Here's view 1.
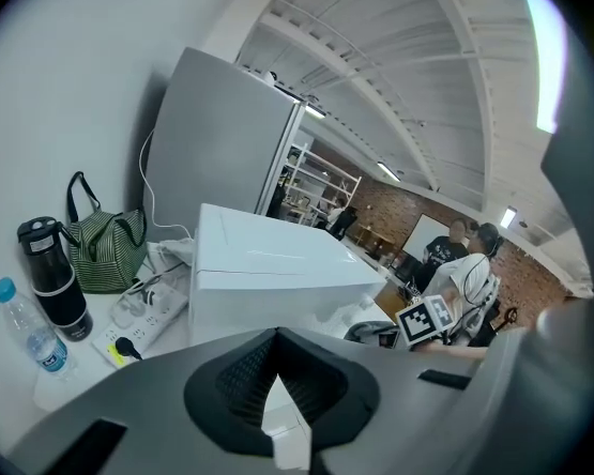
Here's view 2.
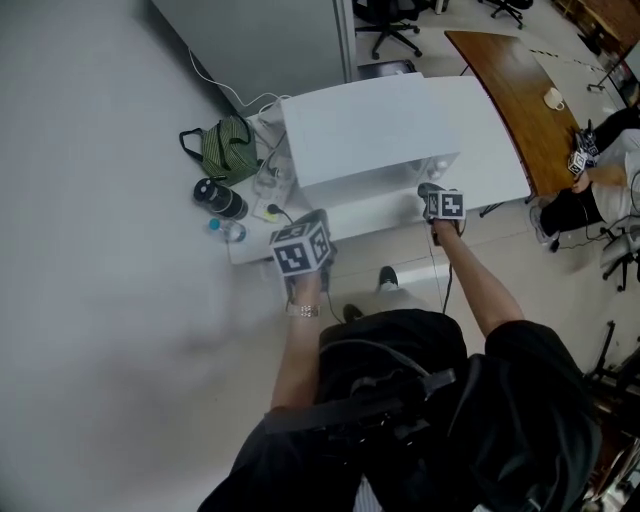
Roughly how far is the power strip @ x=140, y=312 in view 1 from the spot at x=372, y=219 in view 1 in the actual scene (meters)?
5.208 meters

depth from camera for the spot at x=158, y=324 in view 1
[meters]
0.250 meters

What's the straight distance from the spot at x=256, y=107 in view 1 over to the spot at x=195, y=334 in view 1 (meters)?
0.751 meters

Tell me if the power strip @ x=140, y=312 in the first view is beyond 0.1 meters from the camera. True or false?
true

